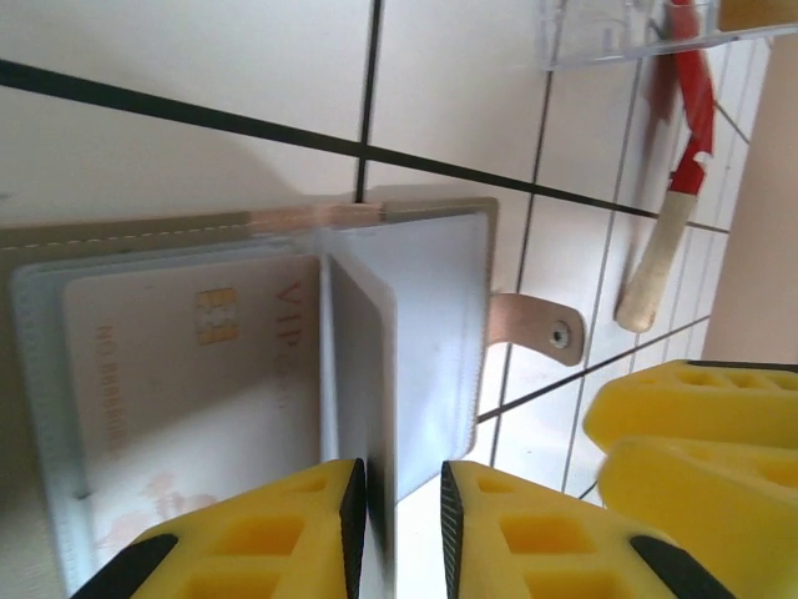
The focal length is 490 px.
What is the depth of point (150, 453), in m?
0.098
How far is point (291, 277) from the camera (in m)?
0.114
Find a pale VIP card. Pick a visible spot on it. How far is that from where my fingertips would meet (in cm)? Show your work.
Where the fingertips would meet: pixel (404, 482), depth ≈ 9.4 cm
Pale VIP card: pixel (195, 358), depth ≈ 10.1 cm
Ahead = object depth − fingertip depth = 10.1 − 9.4 = 0.7 cm
Right of the fingertips ≈ -4.3 cm
Down from the fingertips ≈ -2.3 cm
Total distance = √(ahead² + right² + down²) = √(0.7² + (-4.3)² + (-2.3)²) = 4.9 cm
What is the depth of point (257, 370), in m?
0.112
